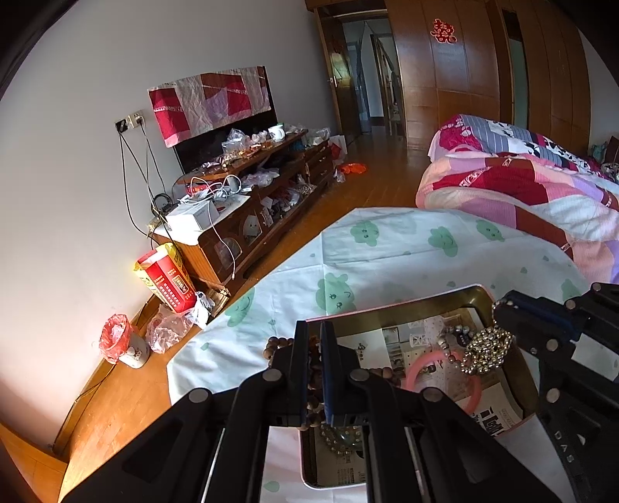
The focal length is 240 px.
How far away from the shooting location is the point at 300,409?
6.6 centimetres

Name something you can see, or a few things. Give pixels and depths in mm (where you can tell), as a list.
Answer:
- cloud-print sheet [387,248]: 325 mm
- gold ball-bead chain [486,354]
- quilt [522,194]

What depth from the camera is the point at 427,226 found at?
0.345 m

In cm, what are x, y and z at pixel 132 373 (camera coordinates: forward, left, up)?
(88.2, 93.5, -55.9)

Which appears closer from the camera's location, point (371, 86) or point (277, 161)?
point (277, 161)

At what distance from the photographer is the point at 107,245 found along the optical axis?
34.45 inches

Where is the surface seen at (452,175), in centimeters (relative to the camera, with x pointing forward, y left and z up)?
(69.5, -49.7, 32.5)

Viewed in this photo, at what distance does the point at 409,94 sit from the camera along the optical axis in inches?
81.53

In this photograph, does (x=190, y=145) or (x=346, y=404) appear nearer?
(x=346, y=404)

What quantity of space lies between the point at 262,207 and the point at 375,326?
1.196 m

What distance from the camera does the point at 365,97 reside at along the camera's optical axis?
11.374ft

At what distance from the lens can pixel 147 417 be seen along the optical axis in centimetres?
71.3

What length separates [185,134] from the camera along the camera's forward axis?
969 mm

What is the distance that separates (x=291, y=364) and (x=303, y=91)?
8.451 ft

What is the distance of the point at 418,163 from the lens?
218.8 centimetres

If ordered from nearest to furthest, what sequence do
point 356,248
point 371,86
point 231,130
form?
1. point 356,248
2. point 231,130
3. point 371,86

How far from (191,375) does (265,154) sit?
3.841ft

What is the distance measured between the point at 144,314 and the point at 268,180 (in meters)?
1.054
